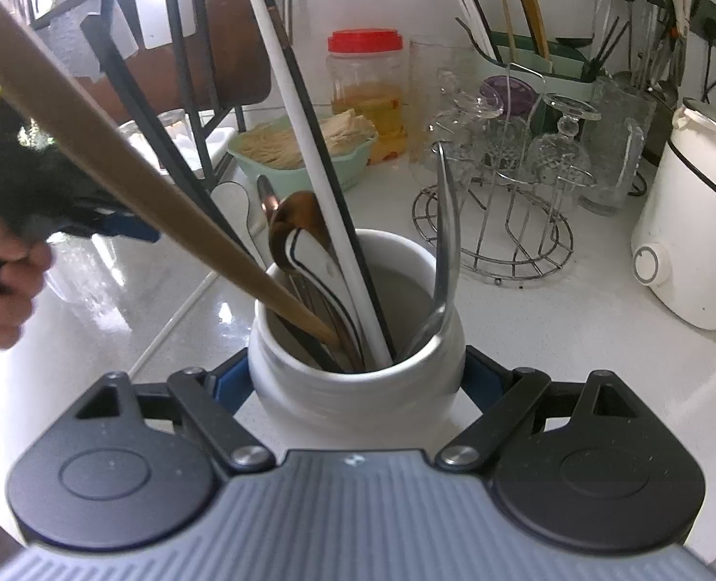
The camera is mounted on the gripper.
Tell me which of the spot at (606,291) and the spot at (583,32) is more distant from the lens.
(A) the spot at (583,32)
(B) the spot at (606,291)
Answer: A
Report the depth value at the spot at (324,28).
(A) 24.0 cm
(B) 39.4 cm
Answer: B
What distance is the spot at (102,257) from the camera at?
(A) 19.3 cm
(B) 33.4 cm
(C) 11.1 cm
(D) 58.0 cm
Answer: B
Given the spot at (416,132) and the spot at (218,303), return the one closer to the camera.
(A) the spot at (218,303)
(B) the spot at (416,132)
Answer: A
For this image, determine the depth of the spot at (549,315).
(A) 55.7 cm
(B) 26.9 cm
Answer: B
